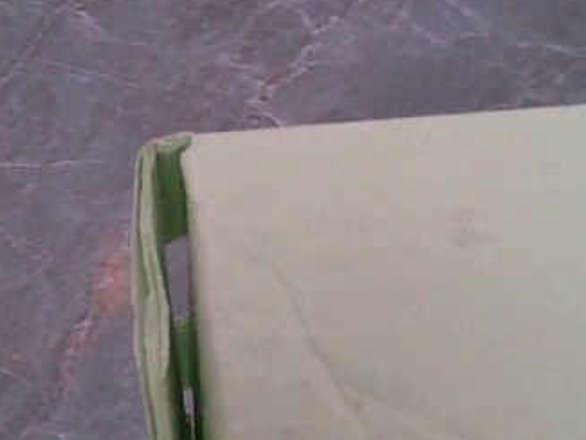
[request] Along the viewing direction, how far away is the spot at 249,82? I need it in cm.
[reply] It's roughly 20.0 centimetres from the lens.
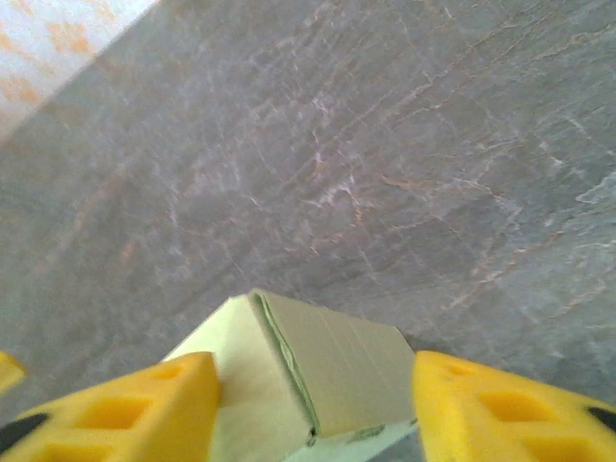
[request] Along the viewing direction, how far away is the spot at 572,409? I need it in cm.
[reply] It's roughly 6.4 centimetres from the lens.
